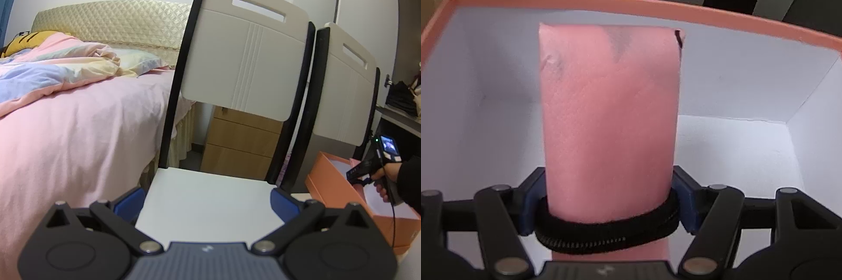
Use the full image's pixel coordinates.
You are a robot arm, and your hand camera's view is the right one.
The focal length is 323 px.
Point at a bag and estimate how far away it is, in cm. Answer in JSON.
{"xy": [608, 106], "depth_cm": 9.2}
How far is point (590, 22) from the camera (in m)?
0.205
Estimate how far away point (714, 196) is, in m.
0.094
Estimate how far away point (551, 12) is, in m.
0.200
